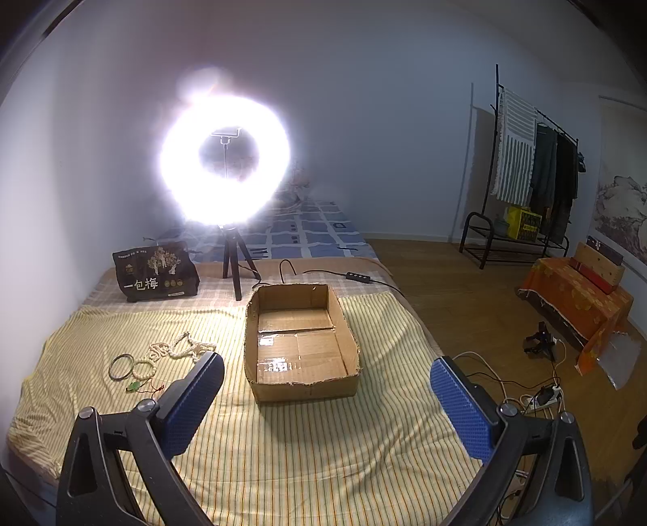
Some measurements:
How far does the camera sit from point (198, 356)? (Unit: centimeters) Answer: 42.6
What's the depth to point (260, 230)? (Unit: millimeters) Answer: 1140
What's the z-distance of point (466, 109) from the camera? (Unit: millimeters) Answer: 1524
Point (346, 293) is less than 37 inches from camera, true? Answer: yes
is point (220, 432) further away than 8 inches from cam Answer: yes
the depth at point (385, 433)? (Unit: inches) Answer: 12.3
